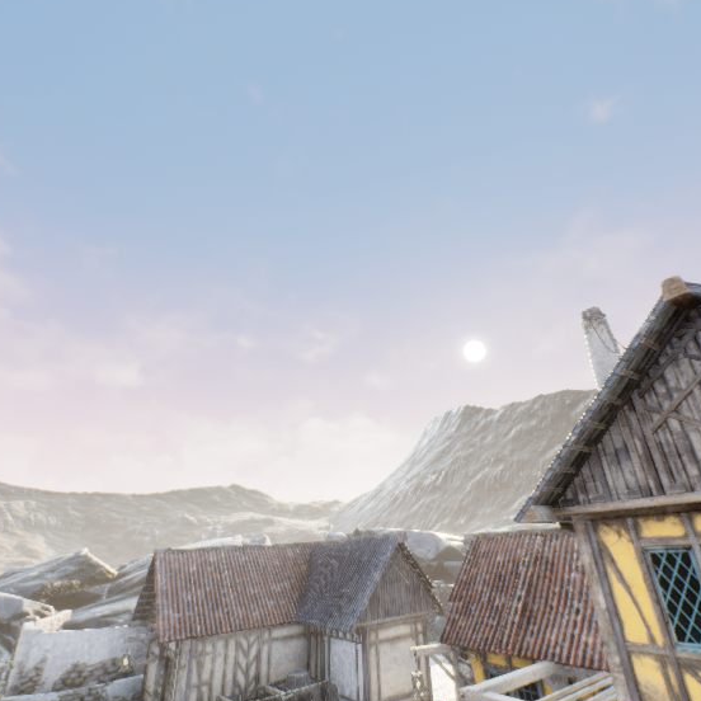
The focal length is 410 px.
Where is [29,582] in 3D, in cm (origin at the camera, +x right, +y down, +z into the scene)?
(-2234, 1626, 2966)

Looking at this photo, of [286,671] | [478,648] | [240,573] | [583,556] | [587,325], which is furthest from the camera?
[240,573]

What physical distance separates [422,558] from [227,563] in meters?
18.8

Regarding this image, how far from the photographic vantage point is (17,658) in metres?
17.8

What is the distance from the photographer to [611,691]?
7435 mm

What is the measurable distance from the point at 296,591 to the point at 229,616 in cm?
342

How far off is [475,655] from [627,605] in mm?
7133

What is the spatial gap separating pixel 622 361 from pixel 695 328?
3.79ft

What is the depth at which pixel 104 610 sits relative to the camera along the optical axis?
27419 millimetres

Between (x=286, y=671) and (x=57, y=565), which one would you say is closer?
(x=286, y=671)

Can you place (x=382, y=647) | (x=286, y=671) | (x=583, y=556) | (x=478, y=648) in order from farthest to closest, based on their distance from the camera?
(x=286, y=671)
(x=382, y=647)
(x=478, y=648)
(x=583, y=556)

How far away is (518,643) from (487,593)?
80.8 inches

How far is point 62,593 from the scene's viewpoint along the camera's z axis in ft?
101

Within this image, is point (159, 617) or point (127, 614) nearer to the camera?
point (159, 617)

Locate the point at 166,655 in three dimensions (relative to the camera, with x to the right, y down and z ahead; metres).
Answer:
(-7.26, 12.22, 16.65)

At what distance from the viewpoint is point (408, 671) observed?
1537 cm

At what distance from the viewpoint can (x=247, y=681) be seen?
52.3ft

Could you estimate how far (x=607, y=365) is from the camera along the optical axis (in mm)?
11867

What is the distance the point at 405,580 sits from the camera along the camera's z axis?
55.1 feet

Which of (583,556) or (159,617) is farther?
(159,617)

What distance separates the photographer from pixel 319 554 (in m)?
20.9

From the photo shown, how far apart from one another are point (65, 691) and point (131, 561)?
2414cm

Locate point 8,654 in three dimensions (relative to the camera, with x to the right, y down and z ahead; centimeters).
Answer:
(-1860, 1664, 2320)
